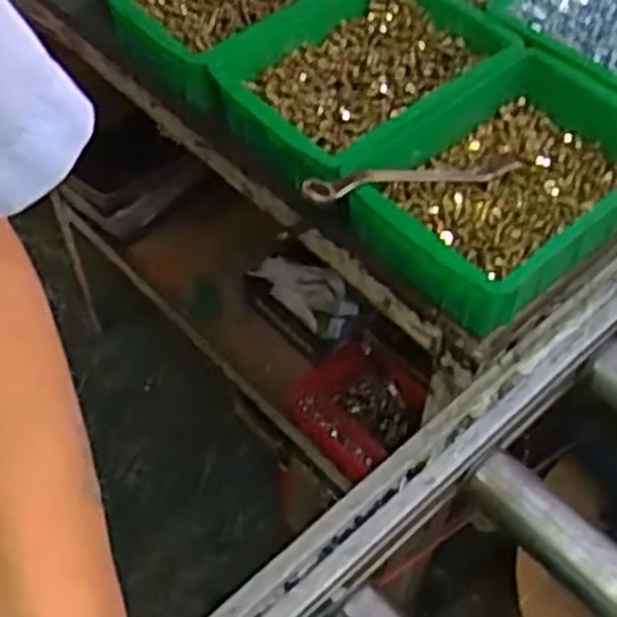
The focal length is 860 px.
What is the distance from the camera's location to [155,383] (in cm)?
153.3

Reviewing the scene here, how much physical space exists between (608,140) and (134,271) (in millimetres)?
705

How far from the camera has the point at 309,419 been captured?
106.3 cm

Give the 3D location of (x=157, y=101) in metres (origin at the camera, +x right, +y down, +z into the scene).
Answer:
(-0.149, -0.204, 0.849)

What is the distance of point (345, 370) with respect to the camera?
3.495 feet

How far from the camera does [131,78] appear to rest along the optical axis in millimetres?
874

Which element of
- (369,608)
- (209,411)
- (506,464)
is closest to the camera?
(369,608)

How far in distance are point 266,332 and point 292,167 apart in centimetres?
44.9

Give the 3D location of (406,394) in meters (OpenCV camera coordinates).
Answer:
(0.117, 0.103, 1.036)

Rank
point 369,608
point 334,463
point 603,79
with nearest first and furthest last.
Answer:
point 369,608
point 603,79
point 334,463

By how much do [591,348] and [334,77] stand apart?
34.7 cm

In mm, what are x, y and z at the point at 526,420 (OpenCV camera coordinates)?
(175, 91, 698)

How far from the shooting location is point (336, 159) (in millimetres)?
719

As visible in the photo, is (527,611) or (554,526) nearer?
(554,526)

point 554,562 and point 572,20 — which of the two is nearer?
point 554,562

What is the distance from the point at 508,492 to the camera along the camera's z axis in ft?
2.115

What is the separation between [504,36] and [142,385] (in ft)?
3.111

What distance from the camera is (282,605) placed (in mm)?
587

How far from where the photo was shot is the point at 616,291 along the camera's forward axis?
2.391 ft

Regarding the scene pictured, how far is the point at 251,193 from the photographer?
80.5 cm

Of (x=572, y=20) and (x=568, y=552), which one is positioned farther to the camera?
(x=572, y=20)

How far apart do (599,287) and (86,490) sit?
1.722 ft

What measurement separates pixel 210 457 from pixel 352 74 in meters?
0.819
